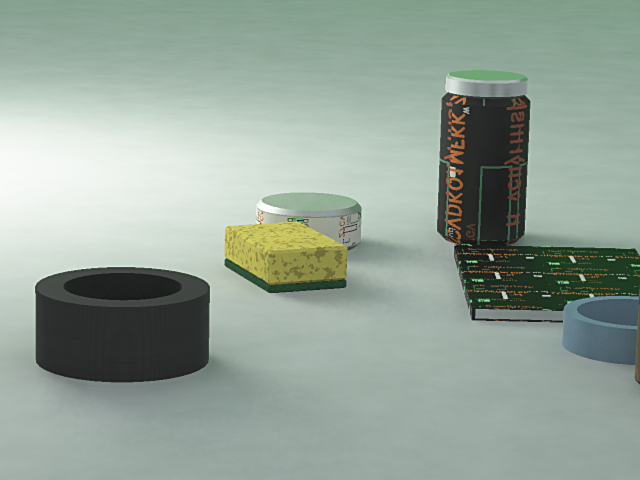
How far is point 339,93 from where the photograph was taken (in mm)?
2600

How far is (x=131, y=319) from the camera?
4.400 feet

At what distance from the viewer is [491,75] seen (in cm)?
176.8

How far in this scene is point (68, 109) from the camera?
7.958 feet

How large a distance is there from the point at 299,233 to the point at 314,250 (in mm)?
53

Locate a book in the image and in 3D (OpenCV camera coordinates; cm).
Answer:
[541,279], at (16.4, 2.9, 161.4)

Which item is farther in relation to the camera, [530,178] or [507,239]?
[530,178]

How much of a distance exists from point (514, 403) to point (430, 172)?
78.7 centimetres

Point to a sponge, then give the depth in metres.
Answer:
[285, 257], 1.588 metres

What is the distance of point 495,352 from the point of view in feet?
4.729

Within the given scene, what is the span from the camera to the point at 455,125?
1752mm

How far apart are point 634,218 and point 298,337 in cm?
52.4

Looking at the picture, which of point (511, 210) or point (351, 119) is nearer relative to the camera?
point (511, 210)

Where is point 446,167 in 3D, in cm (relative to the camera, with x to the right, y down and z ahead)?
(10.2, -5.9, 176.6)

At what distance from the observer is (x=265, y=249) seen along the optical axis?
159.2 cm

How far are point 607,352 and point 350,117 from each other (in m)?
1.030

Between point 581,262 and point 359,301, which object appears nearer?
point 359,301

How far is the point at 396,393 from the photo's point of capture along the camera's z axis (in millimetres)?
1340

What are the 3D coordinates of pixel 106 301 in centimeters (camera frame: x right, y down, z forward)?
(-13.2, 3.8, 135.2)
